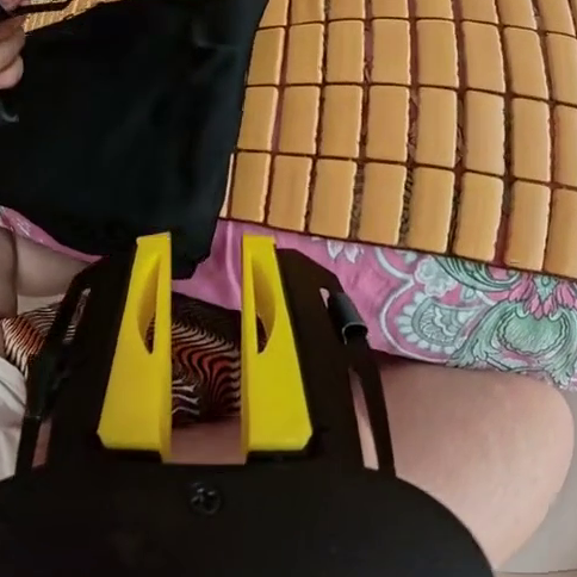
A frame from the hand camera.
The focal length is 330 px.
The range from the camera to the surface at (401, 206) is 6.9 inches.
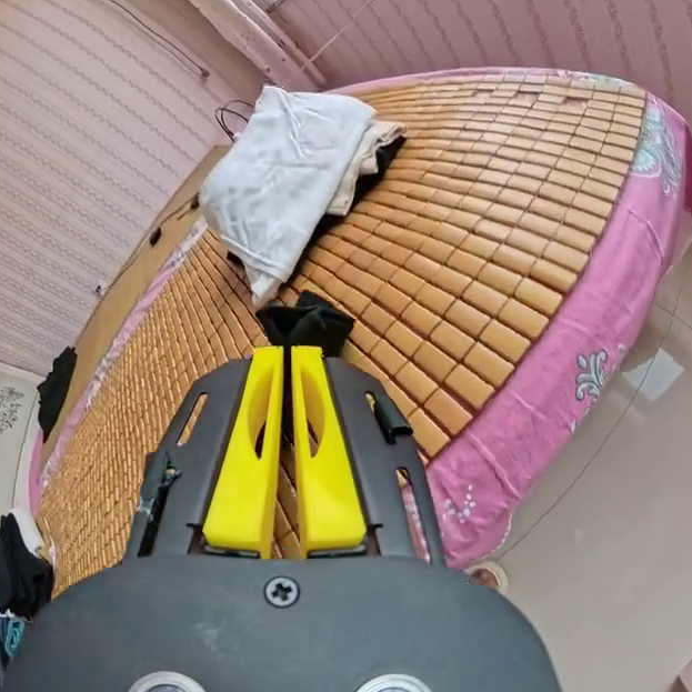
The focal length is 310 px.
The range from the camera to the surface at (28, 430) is 44.9 inches.
